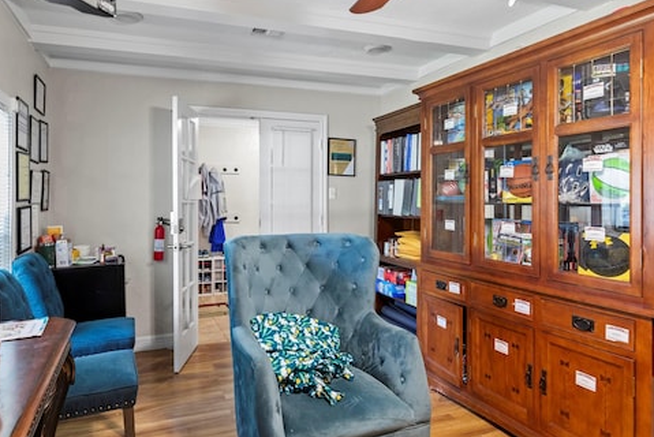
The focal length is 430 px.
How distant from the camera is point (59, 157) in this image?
3286 millimetres

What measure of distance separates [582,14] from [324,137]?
2.24 m

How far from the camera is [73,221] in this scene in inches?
131

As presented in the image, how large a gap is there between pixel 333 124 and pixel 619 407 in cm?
308

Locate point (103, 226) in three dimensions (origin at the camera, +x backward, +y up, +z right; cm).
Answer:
(-341, -6, -183)

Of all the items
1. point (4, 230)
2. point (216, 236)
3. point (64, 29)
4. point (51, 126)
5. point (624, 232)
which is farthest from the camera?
point (216, 236)

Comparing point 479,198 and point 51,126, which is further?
point 51,126

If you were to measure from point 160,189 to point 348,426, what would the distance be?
2666 mm

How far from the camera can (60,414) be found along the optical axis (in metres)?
1.71

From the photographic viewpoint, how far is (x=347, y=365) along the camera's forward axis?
6.64 feet

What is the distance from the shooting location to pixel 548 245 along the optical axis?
2.22 metres

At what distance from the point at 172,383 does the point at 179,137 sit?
1.74m

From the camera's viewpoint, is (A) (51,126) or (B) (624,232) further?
(A) (51,126)

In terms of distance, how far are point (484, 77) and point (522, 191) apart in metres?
0.70

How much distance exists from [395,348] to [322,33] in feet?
6.29

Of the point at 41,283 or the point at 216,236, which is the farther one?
the point at 216,236

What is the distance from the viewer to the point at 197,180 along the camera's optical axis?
3626 millimetres

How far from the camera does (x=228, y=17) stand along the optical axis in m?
2.40

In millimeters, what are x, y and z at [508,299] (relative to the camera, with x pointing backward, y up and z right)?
(-2416, -432, 965)

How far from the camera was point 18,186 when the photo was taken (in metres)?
2.43

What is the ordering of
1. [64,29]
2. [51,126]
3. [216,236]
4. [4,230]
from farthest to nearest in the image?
[216,236]
[51,126]
[64,29]
[4,230]

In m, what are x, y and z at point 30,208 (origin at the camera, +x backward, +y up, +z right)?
(-2.71, 0.07, -1.95)

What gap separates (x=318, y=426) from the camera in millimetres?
1601
